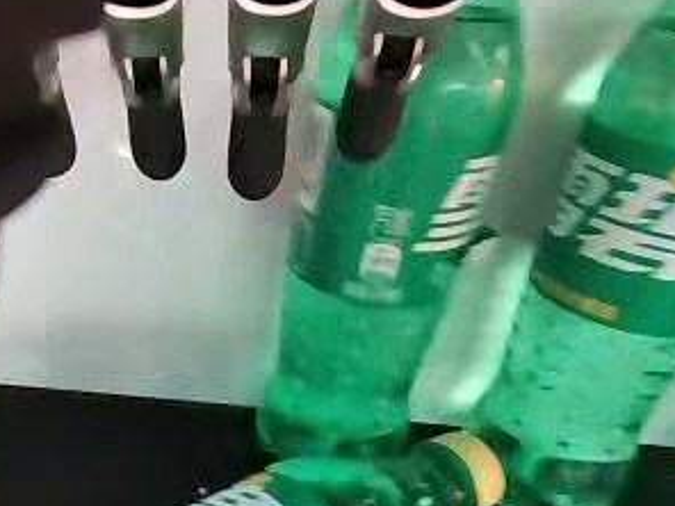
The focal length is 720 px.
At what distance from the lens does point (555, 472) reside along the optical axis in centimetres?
26.4

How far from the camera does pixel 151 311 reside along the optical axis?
0.295m

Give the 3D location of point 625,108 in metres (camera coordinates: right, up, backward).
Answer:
(0.074, 0.038, -0.225)

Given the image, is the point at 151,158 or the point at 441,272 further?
the point at 441,272

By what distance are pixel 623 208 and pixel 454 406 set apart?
0.125 m

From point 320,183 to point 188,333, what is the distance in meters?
0.108

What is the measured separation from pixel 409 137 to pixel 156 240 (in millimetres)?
118

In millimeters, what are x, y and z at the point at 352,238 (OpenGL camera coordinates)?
(4, 4, -228)

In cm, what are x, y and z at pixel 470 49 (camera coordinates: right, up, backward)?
(3.2, 5.2, -20.8)

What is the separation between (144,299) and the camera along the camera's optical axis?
0.961 feet

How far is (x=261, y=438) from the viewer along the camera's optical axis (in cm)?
29.7

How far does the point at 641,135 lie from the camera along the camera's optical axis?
22.2 cm

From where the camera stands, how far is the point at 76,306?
28.9 centimetres

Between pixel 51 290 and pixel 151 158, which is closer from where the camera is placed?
pixel 151 158

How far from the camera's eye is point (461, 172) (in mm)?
216

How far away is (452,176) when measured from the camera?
0.710ft

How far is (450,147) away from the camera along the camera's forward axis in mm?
211

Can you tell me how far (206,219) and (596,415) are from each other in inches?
5.89

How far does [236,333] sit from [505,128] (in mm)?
139
